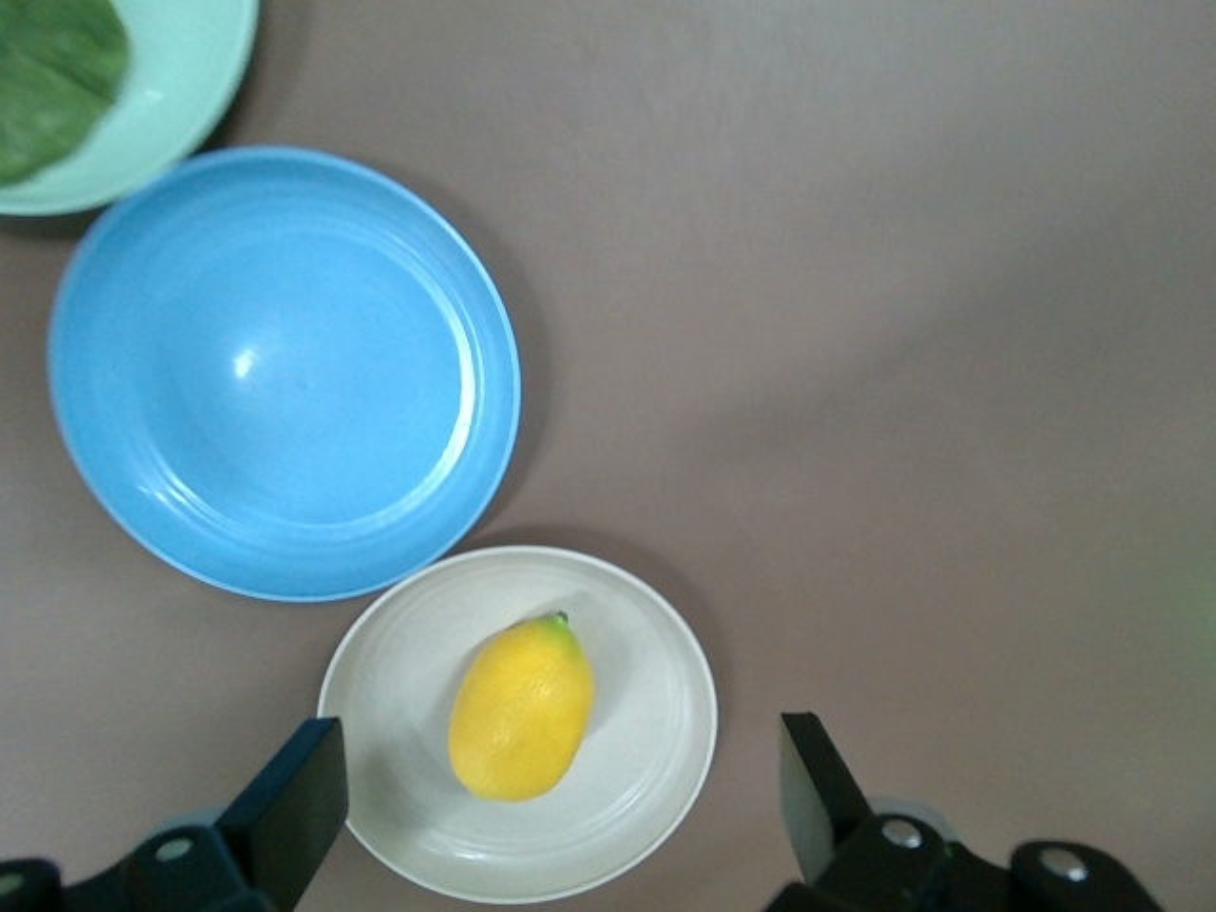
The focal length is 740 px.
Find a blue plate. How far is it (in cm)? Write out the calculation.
Location: (285, 360)
Opposite edges: (161, 177), (409, 573)
Span in pixels = sqrt((409 - 161)**2 + (573 - 177)**2) = 467 px
Real span ~ 19.0 cm
Distance = focal length * real span / span in pixels = 740 * 19.0 / 467 = 30.1 cm
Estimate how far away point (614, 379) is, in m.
0.353
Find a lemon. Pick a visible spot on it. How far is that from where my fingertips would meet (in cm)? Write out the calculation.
Where the fingertips would meet: pixel (564, 726), depth ~ 16.4 cm
Lemon: pixel (525, 694), depth ~ 31.3 cm
Forward = object depth - fingertip depth = 31.3 - 16.4 = 14.9 cm
Right of the fingertips ~ -2.6 cm
Down from the fingertips ~ 4.1 cm
Distance = sqrt(forward**2 + right**2 + down**2) = sqrt(14.9**2 + (-2.6)**2 + 4.1**2) = 15.7 cm
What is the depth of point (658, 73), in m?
0.327
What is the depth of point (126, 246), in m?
0.295
